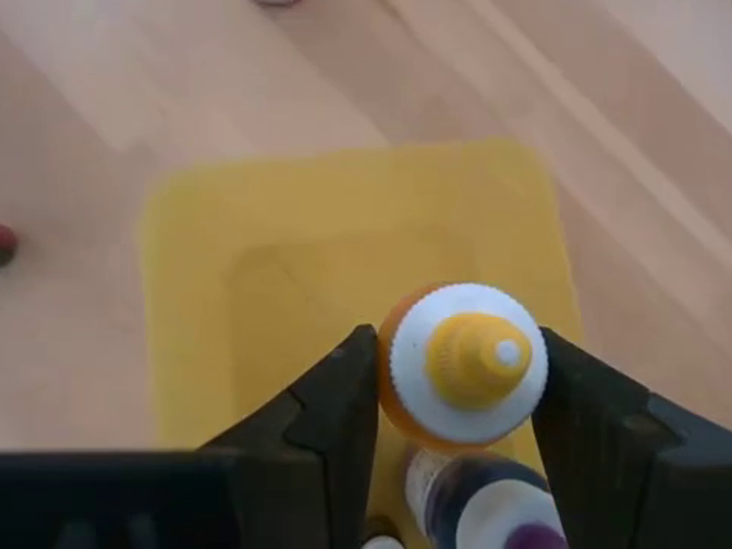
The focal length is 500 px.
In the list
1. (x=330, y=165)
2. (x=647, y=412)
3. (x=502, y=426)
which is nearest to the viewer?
(x=647, y=412)

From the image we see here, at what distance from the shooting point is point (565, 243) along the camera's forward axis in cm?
21.7

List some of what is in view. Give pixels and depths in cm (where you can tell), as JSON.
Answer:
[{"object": "yellow tray", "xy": [231, 244], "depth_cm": 21.1}, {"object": "ribbed white cap", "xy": [410, 354], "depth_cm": 8.5}, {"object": "food coloring bottle", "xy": [462, 363], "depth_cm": 7.8}, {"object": "purple-capped bottle", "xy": [493, 516]}]

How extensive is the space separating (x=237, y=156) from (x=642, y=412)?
0.19 metres

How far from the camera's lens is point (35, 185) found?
0.21 meters

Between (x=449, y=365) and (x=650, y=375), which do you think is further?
(x=650, y=375)

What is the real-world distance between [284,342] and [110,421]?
7.0 centimetres

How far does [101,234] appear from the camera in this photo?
0.689ft

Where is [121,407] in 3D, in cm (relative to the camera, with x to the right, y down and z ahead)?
(-9.2, 5.1, 19.6)

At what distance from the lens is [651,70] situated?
0.780ft

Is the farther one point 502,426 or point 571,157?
point 571,157

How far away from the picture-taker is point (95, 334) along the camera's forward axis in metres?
0.20

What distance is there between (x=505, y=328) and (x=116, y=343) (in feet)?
0.56

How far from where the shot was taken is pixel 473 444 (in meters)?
0.09

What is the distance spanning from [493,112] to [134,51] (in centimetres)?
16.3

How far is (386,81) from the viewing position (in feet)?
0.76

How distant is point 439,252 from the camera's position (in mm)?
213

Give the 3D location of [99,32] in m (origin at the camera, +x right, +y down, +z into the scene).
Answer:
(-0.117, -0.107, 0.229)
